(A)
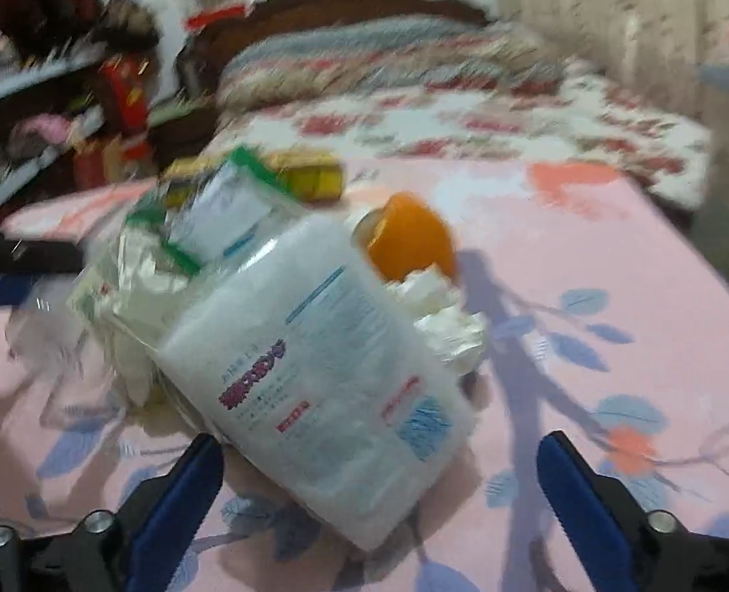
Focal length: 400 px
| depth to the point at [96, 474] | 15.4 centimetres |
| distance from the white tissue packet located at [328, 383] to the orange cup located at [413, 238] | 13.7 centimetres |
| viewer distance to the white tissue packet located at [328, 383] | 10.5 centimetres |
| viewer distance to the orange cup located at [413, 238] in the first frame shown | 22.4 centimetres |
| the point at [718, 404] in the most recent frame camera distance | 14.1 centimetres |
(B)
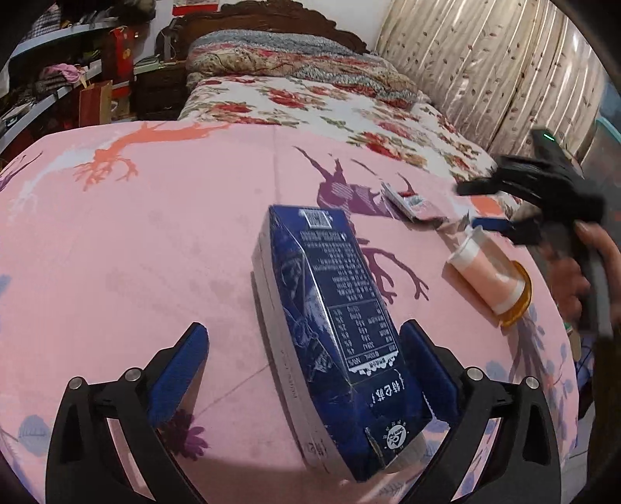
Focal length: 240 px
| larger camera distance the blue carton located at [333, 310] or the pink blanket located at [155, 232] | the pink blanket |
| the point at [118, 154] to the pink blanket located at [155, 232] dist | 16.8 centimetres |
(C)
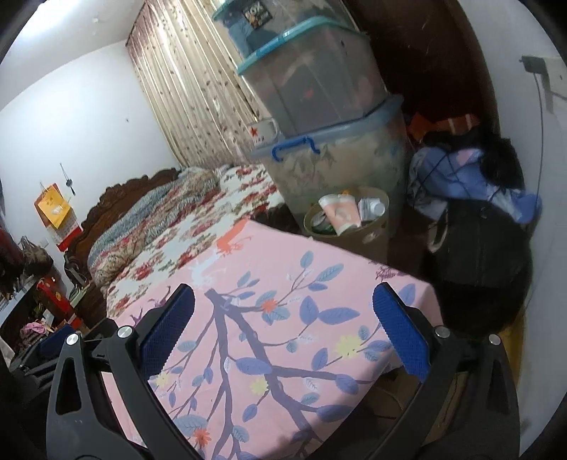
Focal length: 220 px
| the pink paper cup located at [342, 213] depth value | 44.2 centimetres |
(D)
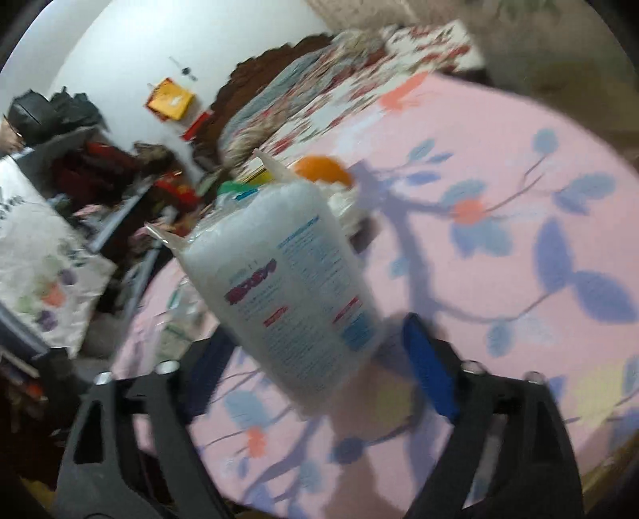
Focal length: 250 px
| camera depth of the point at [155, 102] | 164.2 centimetres |
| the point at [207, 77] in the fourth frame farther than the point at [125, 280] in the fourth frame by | 56.0 centimetres |
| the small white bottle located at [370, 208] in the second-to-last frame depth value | 43.2 centimetres |
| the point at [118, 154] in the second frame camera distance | 20.4 centimetres |
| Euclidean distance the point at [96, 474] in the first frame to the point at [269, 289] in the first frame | 15.1 centimetres |
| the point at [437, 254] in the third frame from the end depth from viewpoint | 22.2 centimetres |
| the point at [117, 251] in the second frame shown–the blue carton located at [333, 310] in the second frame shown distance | 15.4 centimetres |
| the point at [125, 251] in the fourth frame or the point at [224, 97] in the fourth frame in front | the point at [125, 251] in the fourth frame |
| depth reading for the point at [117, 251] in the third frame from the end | 13.3 centimetres |
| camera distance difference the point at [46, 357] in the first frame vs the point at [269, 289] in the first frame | 12.9 centimetres |
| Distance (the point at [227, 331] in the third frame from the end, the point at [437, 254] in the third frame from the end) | 21.2 centimetres |
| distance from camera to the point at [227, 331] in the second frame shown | 12.5 centimetres |
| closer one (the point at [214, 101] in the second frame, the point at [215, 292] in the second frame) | the point at [215, 292] in the second frame |
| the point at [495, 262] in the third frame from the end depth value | 17.9 centimetres |
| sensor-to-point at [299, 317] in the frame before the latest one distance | 29.2 centimetres |
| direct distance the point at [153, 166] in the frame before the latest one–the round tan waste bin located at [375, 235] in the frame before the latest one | 264.5 centimetres |
